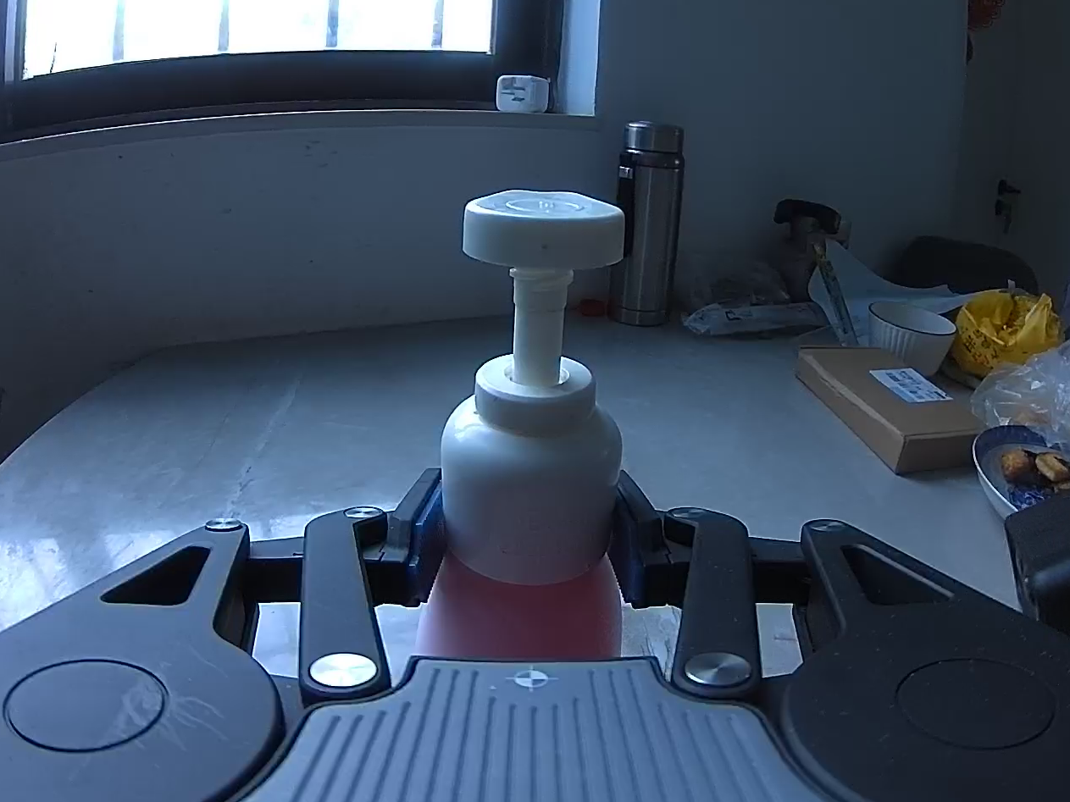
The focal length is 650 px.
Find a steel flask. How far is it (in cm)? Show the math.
Position in the image: (647, 222)
Opposite edges: (638, 325), (655, 123)
Size in the image = sqrt((655 - 638)^2 + (325 - 123)^2) = 203 px
Real size ≈ 25.8 cm
Distance from the camera = focal length * real size / size in the image = 650 * 25.8 / 203 = 82.6 cm
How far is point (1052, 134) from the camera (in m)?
1.337
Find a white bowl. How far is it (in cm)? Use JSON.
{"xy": [910, 332], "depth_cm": 68.1}
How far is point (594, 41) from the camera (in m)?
0.741
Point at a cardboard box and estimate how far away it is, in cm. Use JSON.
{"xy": [889, 404], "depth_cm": 57.5}
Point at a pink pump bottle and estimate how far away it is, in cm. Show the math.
Position in the image: (529, 484)
Opposite edges: (445, 425), (617, 426)
Size in the image = sqrt((617 - 445)^2 + (426 - 425)^2) = 172 px
Real size ≈ 3.0 cm
Distance from the camera = focal length * real size / size in the image = 650 * 3.0 / 172 = 11.3 cm
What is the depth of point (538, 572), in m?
0.111
